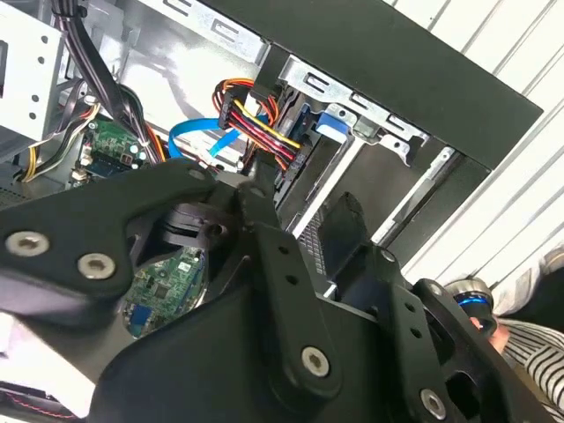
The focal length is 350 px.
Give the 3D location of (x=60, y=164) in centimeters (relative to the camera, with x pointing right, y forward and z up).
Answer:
(-22.9, 36.0, 4.7)

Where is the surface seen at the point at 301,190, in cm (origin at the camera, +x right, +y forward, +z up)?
(1.3, 21.3, 1.2)

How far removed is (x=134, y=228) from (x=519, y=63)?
37.9cm

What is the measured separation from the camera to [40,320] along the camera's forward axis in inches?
2.42

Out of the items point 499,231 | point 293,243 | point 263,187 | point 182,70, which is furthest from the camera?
point 499,231

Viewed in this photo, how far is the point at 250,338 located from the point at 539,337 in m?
0.835

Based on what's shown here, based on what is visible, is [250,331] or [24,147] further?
[24,147]

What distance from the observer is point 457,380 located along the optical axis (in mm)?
94

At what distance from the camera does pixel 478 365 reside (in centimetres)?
9.0

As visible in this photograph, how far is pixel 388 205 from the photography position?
22.1 cm

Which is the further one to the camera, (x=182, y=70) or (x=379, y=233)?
(x=182, y=70)

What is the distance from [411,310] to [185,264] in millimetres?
360

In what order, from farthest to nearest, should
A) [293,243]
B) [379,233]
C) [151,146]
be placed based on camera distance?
1. [151,146]
2. [379,233]
3. [293,243]

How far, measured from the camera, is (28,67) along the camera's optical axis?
167mm

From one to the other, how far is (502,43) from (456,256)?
0.242 meters

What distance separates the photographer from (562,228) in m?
0.411

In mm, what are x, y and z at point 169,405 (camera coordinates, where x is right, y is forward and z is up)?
(-17, 53, -30)

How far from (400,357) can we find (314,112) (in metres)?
0.138

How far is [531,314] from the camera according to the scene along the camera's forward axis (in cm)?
70.6

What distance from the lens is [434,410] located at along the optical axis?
0.065 meters

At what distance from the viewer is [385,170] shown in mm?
272

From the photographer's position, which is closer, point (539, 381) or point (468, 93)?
point (468, 93)

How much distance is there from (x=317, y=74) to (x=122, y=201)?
114 mm
